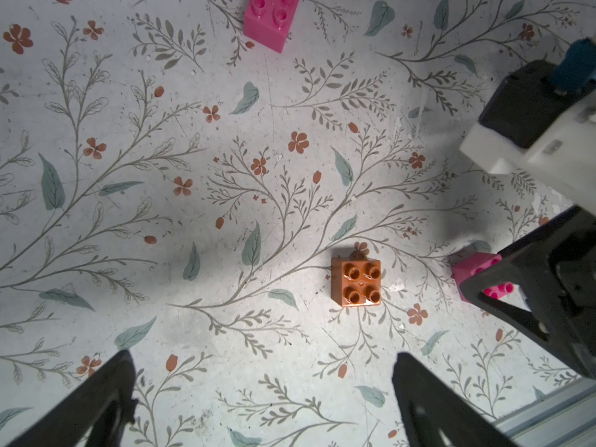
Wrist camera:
Suppose a pointer is wrongly resting on the lego at x=270, y=14 instead of the pink brick at x=478, y=261. To fix it, should it slide right or left in the picture?
(A) right
(B) left
Answer: A
After swapping the pink brick at x=478, y=261 with the lego at x=270, y=14, is the lego at x=270, y=14 on the right or left side of the pink brick at x=478, y=261, as seen by the camera?
(A) right
(B) left
Answer: A
